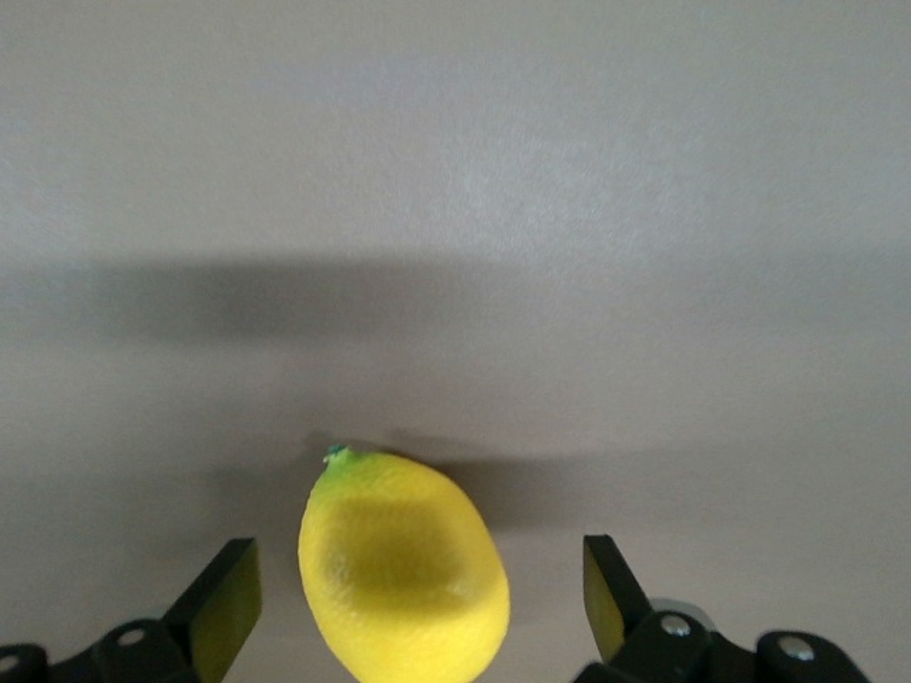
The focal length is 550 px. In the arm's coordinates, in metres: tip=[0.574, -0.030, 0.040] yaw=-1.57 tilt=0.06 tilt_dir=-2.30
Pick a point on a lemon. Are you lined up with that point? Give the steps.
Lemon: pixel (406, 586)
Going straight down, the gripper lands at: (422, 544)
Gap right in the image ≈ -0.005 m
Gap up in the image ≈ -0.005 m
Image right, in the arm's axes = (cos(yaw), sin(yaw)) = (cos(-1.57), sin(-1.57)) = (0.001, -1.000)
Image up, in the arm's axes = (-sin(yaw), cos(yaw)) = (1.000, 0.001)
Move = gap right × image right + gap up × image up = -0.005 × (0.001, -1.000) + (-0.005) × (1.000, 0.001) = (-0.005, 0.005) m
Goal = tip + move = (0.574, -0.030) + (-0.005, 0.005) = (0.569, -0.025) m
Length of the move = √((-0.005)² + 0.005²) = 0.007 m
Lined up (within 0.02 m)? 0.007 < 0.02, so yes
